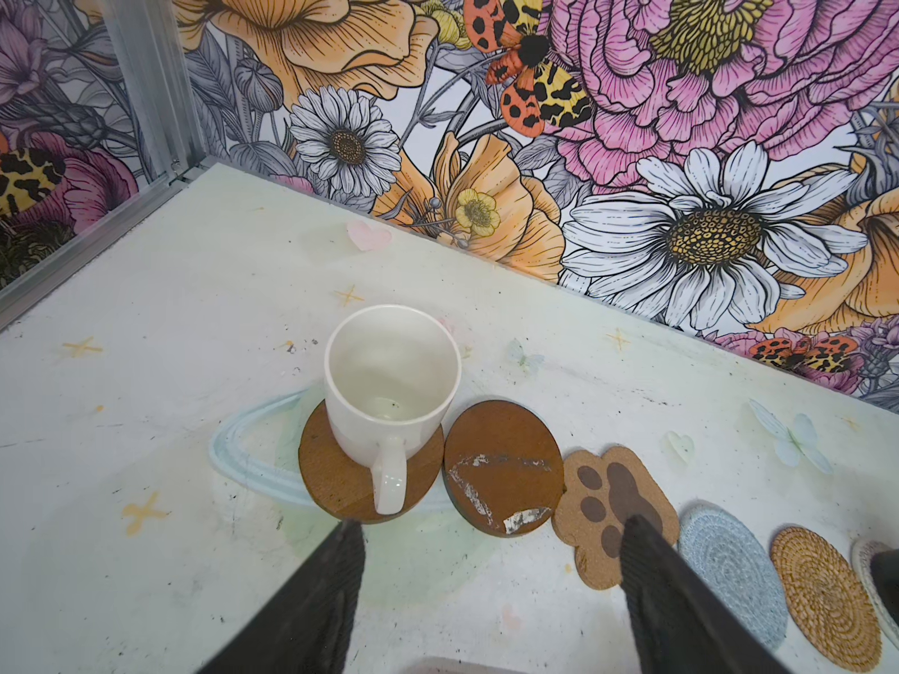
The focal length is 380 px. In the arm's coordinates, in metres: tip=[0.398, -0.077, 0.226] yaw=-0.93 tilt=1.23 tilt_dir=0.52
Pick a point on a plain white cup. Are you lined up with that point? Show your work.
Plain white cup: at (368, 368)
Spot straight below the gripper: (384, 640)
Offset right in the image ~ -0.046 m
Offset up in the image ~ 0.142 m
Image right, in the arm's axes = (cos(yaw), sin(yaw)) = (cos(-0.93), sin(-0.93)) = (0.598, -0.802)
Image up, in the arm's axes = (-sin(yaw), cos(yaw)) = (0.802, 0.598)
Move = offset right * image right + offset up * image up = -0.046 * (0.598, -0.802) + 0.142 * (0.802, 0.598) = (0.086, 0.122) m
New position = tip + move = (0.398, -0.077) + (0.086, 0.122) = (0.484, 0.045) m
Length of the move = sqrt(0.086**2 + 0.122**2) = 0.149 m
Lined up (within 0.02 m)? 0.149 >= 0.02, so no
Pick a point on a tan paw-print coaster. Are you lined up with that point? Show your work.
Tan paw-print coaster: at (611, 490)
Spot straight below the gripper: (384, 640)
Offset right in the image ~ 0.186 m
Offset up in the image ~ 0.105 m
Image right, in the arm's axes = (cos(yaw), sin(yaw)) = (cos(-0.93), sin(-0.93)) = (0.598, -0.802)
Image up, in the arm's axes = (-sin(yaw), cos(yaw)) = (0.802, 0.598)
Move = offset right * image right + offset up * image up = 0.186 * (0.598, -0.802) + 0.105 * (0.802, 0.598) = (0.195, -0.086) m
New position = tip + move = (0.398, -0.077) + (0.195, -0.086) = (0.593, -0.163) m
Length of the move = sqrt(0.195**2 + (-0.086)**2) = 0.213 m
Lined up (within 0.02 m)? 0.213 >= 0.02, so no
